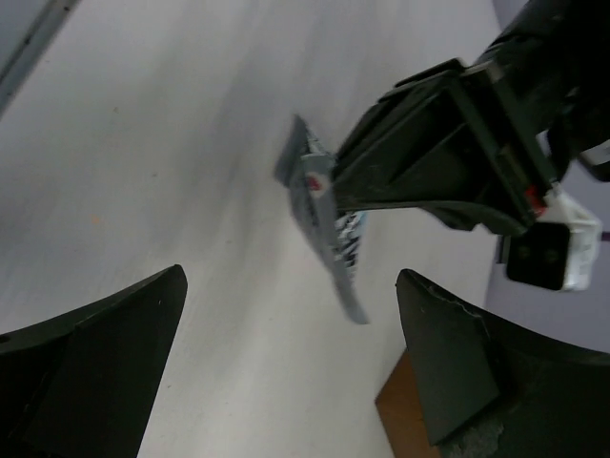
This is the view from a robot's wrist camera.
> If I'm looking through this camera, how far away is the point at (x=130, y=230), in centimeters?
20.0
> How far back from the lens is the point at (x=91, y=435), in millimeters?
87
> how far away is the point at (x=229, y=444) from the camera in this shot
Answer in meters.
0.257
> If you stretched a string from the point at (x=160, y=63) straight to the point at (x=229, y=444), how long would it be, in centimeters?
24.8
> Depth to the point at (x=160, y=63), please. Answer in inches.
8.2
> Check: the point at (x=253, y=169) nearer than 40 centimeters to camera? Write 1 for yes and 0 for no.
1
